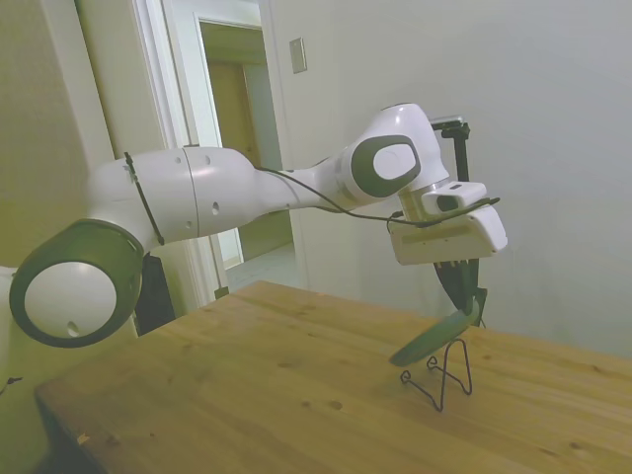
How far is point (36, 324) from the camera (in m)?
0.332
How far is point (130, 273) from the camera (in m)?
0.372
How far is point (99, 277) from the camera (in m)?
0.348
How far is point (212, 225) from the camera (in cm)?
45.3
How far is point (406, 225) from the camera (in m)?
0.651
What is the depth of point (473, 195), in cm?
54.3
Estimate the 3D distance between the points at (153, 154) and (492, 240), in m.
0.446
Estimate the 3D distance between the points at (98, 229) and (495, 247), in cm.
48.6
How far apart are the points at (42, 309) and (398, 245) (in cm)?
51.8
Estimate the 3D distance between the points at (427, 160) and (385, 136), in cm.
7.9
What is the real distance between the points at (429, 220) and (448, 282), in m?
0.114
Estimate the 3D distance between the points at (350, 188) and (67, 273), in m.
0.354
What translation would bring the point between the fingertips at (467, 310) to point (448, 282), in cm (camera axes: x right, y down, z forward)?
-3.2, -4.6, -0.4
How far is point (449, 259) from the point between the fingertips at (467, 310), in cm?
9.5
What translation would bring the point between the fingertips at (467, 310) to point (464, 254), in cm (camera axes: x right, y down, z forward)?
-2.6, -9.5, -5.6
